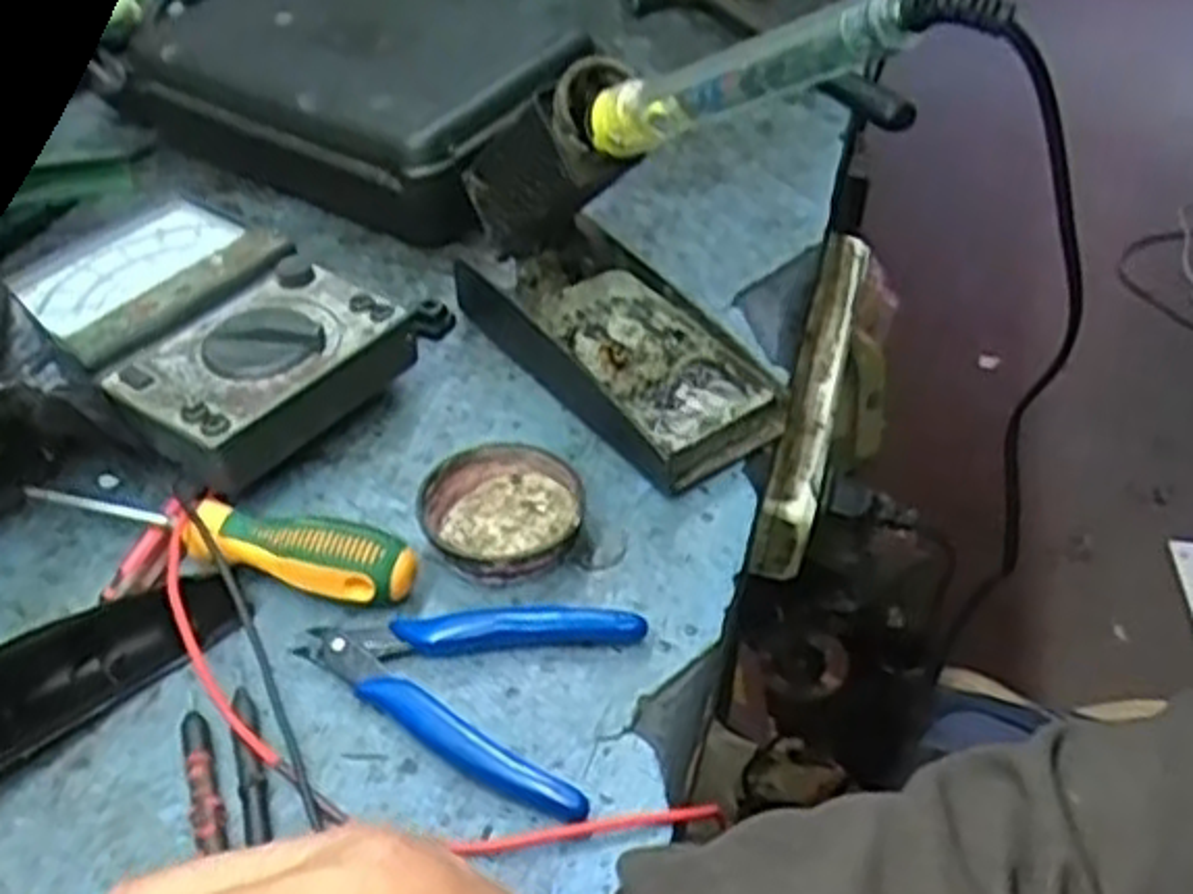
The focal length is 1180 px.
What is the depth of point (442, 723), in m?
0.405
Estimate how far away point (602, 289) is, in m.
0.455
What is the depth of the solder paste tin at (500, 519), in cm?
46.3
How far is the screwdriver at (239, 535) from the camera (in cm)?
44.9
